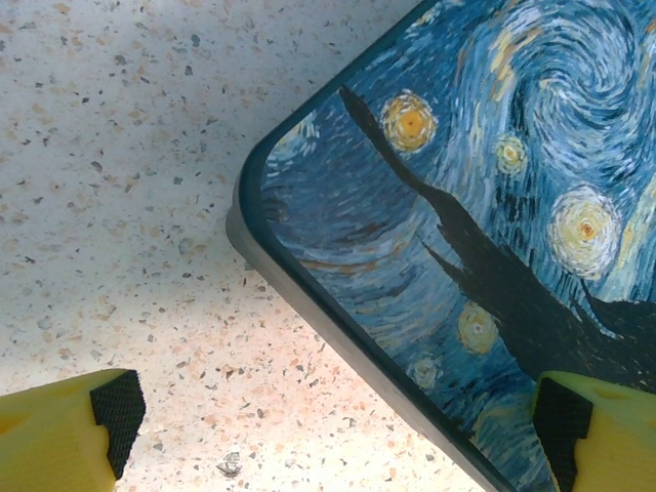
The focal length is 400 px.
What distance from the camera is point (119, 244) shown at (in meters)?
0.133

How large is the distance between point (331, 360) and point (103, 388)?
0.089 metres

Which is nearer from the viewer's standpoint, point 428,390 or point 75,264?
point 428,390

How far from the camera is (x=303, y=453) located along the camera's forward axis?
0.149m

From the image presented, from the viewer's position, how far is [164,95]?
0.140 metres

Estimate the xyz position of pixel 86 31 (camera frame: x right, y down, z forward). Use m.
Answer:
(-0.081, -0.072, 0.133)

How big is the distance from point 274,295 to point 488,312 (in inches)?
3.23

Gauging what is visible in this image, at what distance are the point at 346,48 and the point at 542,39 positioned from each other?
86mm

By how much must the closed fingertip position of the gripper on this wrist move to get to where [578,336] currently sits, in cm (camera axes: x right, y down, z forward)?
(6.0, -1.2, 0.3)

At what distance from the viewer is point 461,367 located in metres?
0.085

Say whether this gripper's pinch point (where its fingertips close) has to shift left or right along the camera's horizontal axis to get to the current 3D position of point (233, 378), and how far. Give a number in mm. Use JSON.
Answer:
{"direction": "left", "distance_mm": 35}

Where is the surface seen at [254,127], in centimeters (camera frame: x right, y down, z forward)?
(-2.7, -4.4, 15.0)

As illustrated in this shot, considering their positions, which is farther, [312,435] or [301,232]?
[312,435]

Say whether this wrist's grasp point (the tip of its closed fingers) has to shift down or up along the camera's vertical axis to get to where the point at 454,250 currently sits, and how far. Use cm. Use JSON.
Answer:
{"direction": "up", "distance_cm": 3.3}

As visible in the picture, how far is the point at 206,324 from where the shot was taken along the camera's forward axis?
0.141 metres

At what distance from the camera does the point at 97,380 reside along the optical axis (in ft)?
0.271

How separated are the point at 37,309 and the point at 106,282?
0.069ft

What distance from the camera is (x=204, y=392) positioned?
139 millimetres

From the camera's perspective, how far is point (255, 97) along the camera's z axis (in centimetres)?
15.0

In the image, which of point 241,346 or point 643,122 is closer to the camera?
point 643,122

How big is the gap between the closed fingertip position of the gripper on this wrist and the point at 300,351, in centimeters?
5.9

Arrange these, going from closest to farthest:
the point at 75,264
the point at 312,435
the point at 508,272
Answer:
the point at 508,272, the point at 75,264, the point at 312,435

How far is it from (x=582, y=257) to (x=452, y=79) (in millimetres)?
54

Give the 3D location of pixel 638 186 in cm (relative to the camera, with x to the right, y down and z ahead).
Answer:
(8.2, -1.6, 10.5)

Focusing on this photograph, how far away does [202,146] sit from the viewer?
0.143 m

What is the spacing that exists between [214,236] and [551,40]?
0.381 ft

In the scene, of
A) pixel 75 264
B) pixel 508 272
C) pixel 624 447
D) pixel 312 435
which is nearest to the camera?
pixel 624 447
